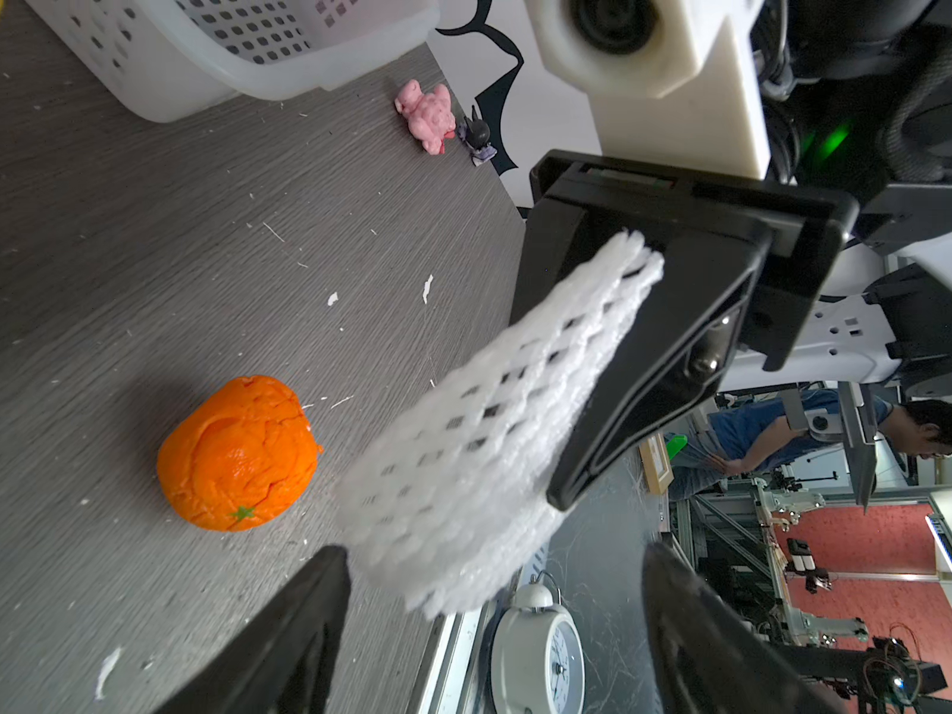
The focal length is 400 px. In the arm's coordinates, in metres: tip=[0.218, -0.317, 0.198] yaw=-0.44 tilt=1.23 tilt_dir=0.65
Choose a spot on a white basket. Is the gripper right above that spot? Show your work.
White basket: at (143, 35)
Where the gripper would land: (485, 569)
Offset right in the image ~ -0.105 m
Offset up in the image ~ 0.185 m
Image right, in the arm's axes = (cos(yaw), sin(yaw)) = (cos(-0.44), sin(-0.44)) = (0.905, -0.426)
Image up, in the arm's axes = (-sin(yaw), cos(yaw)) = (0.426, 0.905)
Move = offset right * image right + offset up * image up = -0.105 * (0.905, -0.426) + 0.185 * (0.426, 0.905) = (-0.016, 0.212) m
Target = tip + move = (0.218, -0.317) + (-0.016, 0.212) = (0.202, -0.105) m
Distance to move = sqrt((-0.016)**2 + 0.212**2) = 0.213 m
Lined up (within 0.02 m)? 0.213 >= 0.02, so no
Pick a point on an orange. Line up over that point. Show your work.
Orange: at (238, 454)
Where the gripper would land: (485, 569)
Offset right in the image ~ -0.015 m
Offset up in the image ~ 0.042 m
Image right, in the arm's axes = (cos(yaw), sin(yaw)) = (cos(-0.44), sin(-0.44)) = (0.905, -0.426)
Image up, in the arm's axes = (-sin(yaw), cos(yaw)) = (0.426, 0.905)
Move = offset right * image right + offset up * image up = -0.015 * (0.905, -0.426) + 0.042 * (0.426, 0.905) = (0.004, 0.044) m
Target = tip + move = (0.218, -0.317) + (0.004, 0.044) = (0.222, -0.273) m
Distance to move = sqrt(0.004**2 + 0.044**2) = 0.044 m
Lined up before moving (within 0.02 m)? 0.044 >= 0.02, so no
